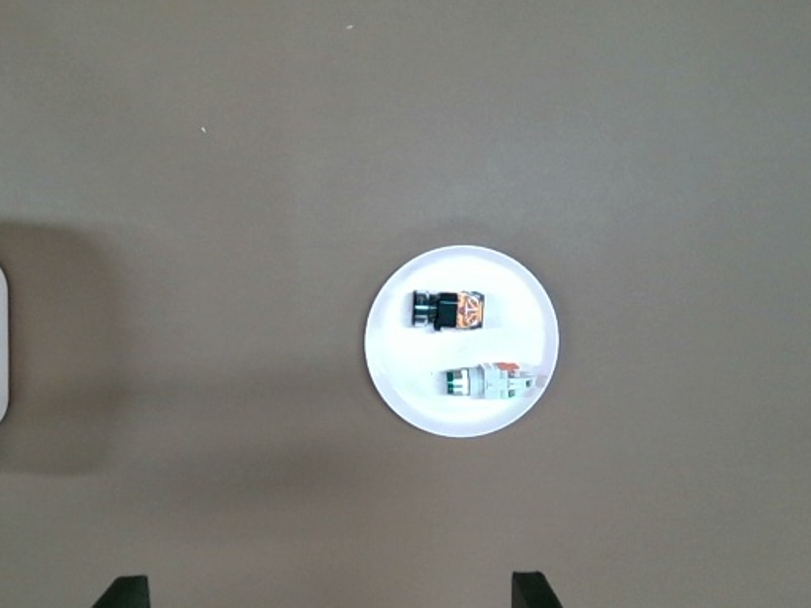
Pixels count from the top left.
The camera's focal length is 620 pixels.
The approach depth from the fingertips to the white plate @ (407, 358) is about 17.5 inches.
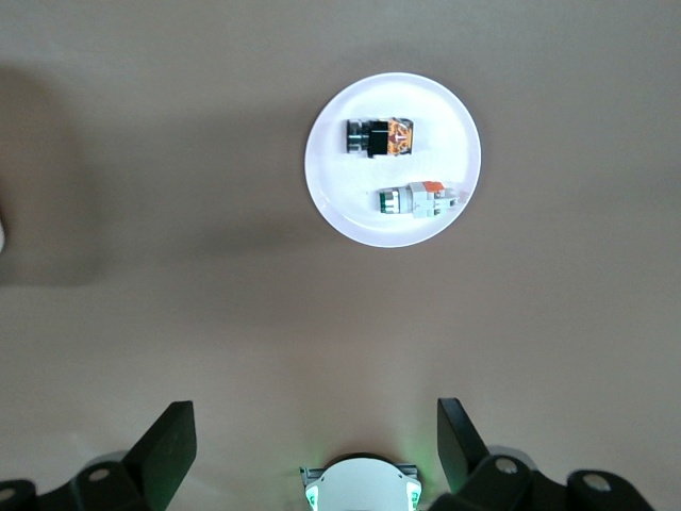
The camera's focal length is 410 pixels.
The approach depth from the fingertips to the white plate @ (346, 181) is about 12.1 inches.
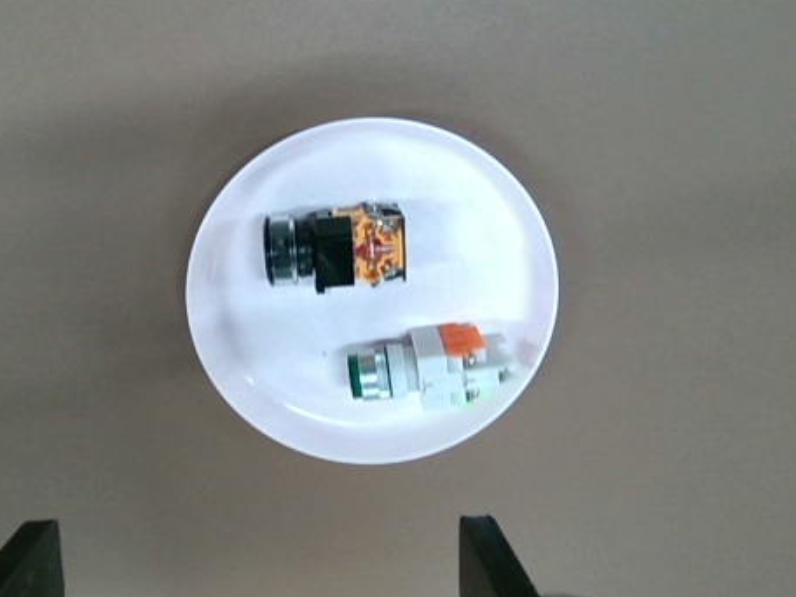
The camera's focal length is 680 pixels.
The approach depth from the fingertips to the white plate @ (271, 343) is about 7.9 inches.
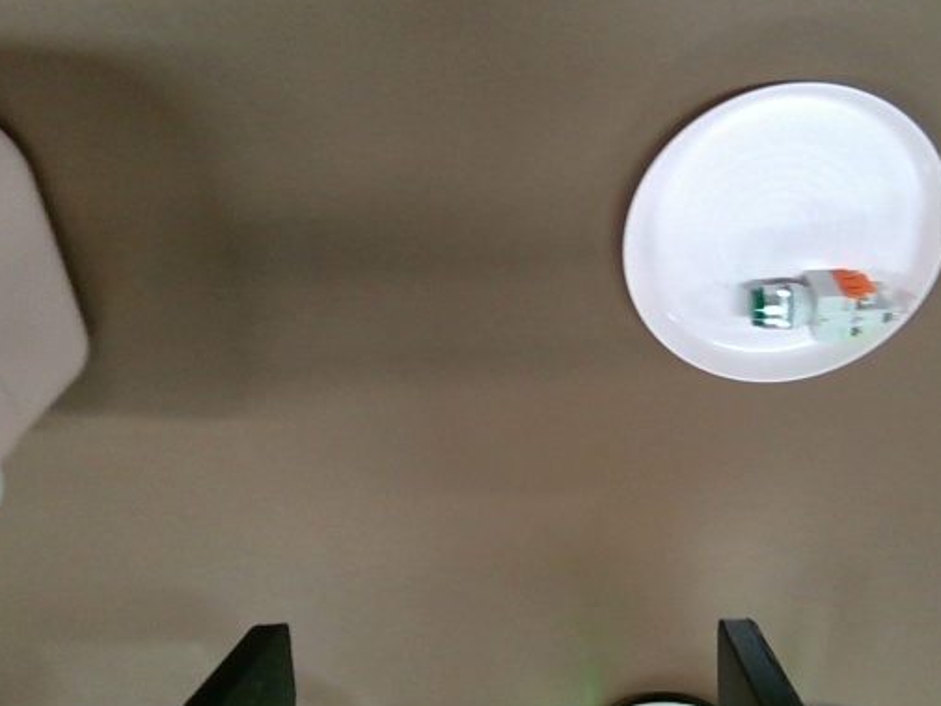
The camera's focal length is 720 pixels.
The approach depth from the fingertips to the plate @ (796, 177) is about 10.4 inches.
